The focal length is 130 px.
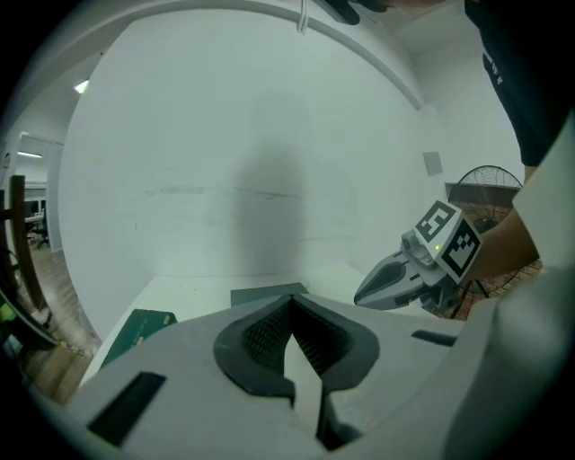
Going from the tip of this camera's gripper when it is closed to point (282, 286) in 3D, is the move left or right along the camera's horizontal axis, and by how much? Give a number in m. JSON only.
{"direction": "left", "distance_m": 0.028}

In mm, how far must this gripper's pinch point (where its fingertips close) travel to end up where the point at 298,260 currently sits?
412

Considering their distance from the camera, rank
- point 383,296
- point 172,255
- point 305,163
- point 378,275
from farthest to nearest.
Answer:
point 305,163, point 172,255, point 378,275, point 383,296

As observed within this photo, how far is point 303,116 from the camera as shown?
0.425 metres

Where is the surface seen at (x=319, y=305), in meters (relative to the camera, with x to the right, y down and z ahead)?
(0.021, 0.054, 0.087)

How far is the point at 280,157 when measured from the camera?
16.80 inches

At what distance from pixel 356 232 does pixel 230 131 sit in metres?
0.649

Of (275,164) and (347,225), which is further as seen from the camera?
(347,225)

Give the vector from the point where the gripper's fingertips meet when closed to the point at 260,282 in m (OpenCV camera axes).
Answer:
(-0.101, 0.126, 0.322)

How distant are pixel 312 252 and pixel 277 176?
1.026 ft

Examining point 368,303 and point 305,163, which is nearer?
point 368,303

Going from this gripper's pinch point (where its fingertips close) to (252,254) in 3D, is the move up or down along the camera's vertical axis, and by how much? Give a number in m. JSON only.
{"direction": "down", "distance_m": 0.034}

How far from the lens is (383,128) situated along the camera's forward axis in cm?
59.1

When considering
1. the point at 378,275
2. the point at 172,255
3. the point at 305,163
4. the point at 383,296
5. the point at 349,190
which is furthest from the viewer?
the point at 349,190

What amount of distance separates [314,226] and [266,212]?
0.192 m

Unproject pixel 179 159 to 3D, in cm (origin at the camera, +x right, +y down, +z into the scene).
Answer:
(-33.0, -20.9, 31.6)

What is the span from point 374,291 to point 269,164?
43.5cm

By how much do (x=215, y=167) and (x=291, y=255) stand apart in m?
0.394

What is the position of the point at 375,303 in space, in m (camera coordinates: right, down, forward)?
(0.123, 0.106, 0.160)

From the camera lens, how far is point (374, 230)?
659mm

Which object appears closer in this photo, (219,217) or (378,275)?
(378,275)

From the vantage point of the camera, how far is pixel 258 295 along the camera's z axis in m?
0.347

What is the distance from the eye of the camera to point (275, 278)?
1.522ft

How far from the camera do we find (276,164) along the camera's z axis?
0.426 meters

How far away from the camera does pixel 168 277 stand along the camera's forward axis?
0.355 m

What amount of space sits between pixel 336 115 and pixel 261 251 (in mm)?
646

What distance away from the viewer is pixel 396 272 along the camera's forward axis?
6.94 inches
